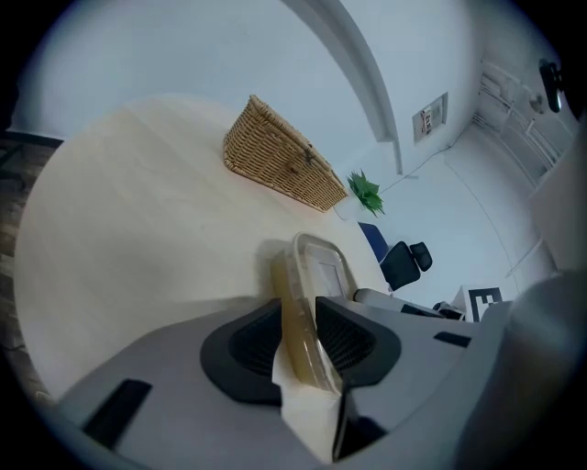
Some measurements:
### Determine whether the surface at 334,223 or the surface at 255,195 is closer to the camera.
The surface at 255,195 is closer to the camera.

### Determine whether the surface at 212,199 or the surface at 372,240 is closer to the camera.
The surface at 212,199 is closer to the camera.

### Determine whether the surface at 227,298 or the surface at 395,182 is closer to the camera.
The surface at 227,298 is closer to the camera.

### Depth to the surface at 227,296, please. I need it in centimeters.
Close to 9.8 centimetres.

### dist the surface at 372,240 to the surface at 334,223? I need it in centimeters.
Close to 80.1 centimetres.

